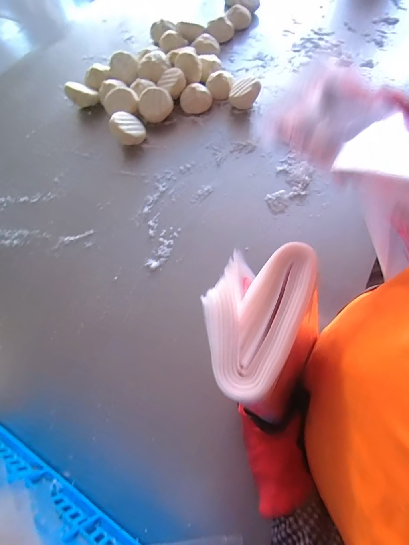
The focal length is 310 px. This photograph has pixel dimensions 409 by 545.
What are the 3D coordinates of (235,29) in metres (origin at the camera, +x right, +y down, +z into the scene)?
(0.091, -0.705, 0.898)

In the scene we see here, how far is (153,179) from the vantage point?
0.68 meters

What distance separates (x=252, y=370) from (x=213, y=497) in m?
0.33

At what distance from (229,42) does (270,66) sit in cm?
15.7

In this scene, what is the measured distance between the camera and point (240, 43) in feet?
2.83

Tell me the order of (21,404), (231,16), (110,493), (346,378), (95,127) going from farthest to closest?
(231,16) > (95,127) > (21,404) > (110,493) > (346,378)

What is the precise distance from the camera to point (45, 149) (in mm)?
762

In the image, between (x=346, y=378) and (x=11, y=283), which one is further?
(x=11, y=283)

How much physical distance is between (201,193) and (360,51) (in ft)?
2.04

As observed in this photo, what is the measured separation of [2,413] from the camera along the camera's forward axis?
0.51 metres

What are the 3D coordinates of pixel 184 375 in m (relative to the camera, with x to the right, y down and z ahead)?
(-0.033, 0.181, 0.561)

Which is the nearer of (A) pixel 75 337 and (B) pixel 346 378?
(B) pixel 346 378

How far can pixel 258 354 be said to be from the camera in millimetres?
256

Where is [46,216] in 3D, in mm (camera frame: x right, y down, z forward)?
(-323, -115, 671)

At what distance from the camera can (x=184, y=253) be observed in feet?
1.96

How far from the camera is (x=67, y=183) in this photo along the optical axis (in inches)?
27.65

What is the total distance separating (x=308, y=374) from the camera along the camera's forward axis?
36.7cm

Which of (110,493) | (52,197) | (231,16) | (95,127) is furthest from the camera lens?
(231,16)

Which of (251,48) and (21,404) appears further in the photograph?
(251,48)

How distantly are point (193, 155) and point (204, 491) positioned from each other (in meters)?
0.62

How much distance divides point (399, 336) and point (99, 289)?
49.6 cm

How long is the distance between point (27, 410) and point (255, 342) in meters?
0.43

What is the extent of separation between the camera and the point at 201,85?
74.5 centimetres
